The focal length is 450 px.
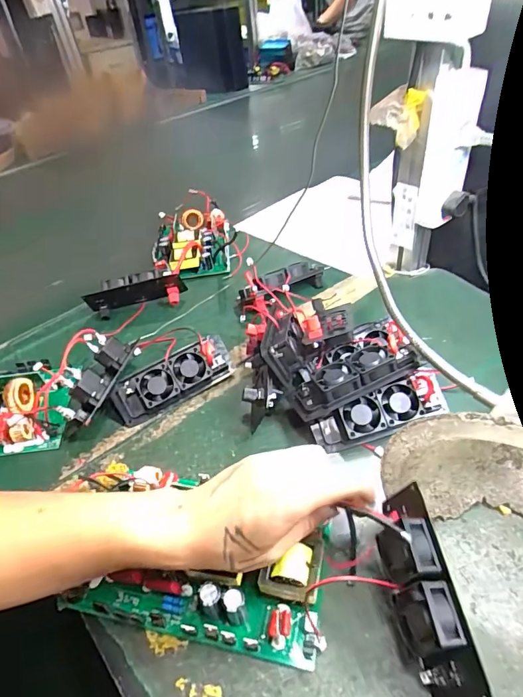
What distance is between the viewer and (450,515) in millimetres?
395

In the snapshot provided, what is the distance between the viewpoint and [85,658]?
0.852m

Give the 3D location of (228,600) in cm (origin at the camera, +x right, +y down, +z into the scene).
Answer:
(-2.4, 18.5, 33.1)

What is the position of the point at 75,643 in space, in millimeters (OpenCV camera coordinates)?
(-355, 565, 862)

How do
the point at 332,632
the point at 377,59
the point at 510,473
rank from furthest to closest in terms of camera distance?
the point at 377,59, the point at 510,473, the point at 332,632

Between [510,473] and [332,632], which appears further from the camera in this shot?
[510,473]

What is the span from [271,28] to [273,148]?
96.3 centimetres

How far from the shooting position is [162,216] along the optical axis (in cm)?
86.5

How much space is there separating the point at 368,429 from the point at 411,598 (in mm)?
161

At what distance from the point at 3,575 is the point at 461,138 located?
0.594 m

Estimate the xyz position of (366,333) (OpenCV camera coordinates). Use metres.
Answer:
(0.121, -0.017, 0.522)

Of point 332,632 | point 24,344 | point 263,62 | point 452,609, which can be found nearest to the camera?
point 452,609

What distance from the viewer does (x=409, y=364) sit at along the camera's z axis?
1.485 ft

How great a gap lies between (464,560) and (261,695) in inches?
7.43

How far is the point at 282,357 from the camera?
474mm

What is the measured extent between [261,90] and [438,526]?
1.734m

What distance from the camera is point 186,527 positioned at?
0.319 m

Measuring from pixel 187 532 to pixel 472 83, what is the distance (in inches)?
21.35

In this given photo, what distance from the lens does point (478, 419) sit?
281 millimetres

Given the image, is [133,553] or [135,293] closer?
[133,553]

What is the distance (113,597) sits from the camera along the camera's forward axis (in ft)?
1.213

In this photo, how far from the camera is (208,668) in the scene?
0.331 meters

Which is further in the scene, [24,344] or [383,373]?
[24,344]
